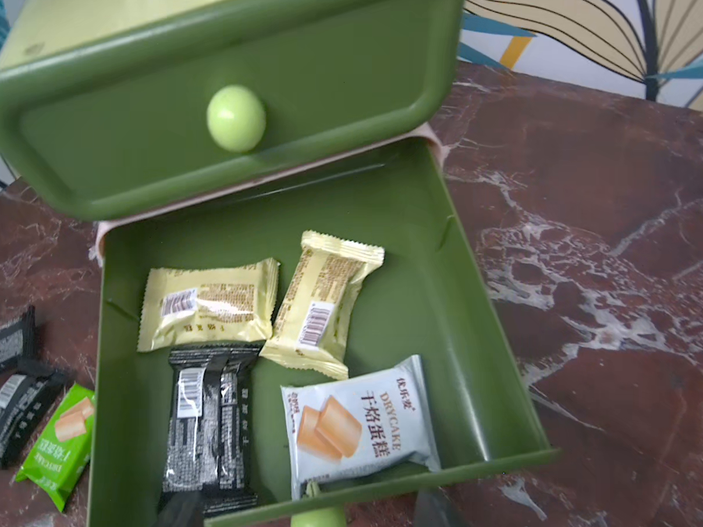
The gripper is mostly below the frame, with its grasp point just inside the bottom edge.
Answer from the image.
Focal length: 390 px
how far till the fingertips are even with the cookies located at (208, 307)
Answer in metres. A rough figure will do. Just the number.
0.14
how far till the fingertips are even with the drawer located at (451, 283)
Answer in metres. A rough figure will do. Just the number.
0.15
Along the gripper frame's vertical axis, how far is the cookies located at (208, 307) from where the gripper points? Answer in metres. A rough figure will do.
down by 0.03
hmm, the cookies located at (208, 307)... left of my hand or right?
left
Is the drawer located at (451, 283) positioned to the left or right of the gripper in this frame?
right
